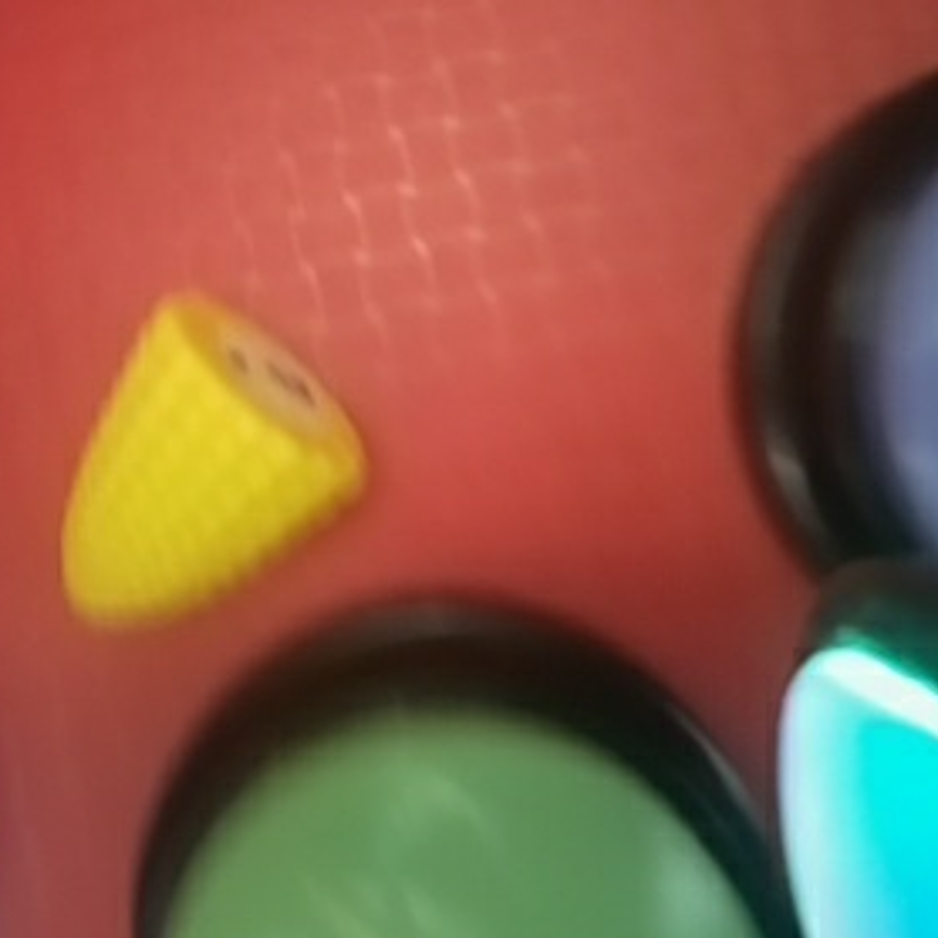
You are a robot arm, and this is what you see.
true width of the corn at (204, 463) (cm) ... 3
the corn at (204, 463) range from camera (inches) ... 5
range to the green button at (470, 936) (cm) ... 12
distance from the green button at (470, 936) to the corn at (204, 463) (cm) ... 6
